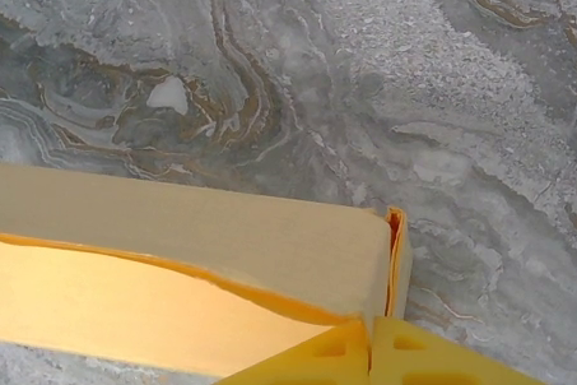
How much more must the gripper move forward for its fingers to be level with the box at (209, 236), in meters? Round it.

0.02 m

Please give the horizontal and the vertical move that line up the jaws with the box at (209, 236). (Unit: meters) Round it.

Left 0.03 m, up 0.01 m

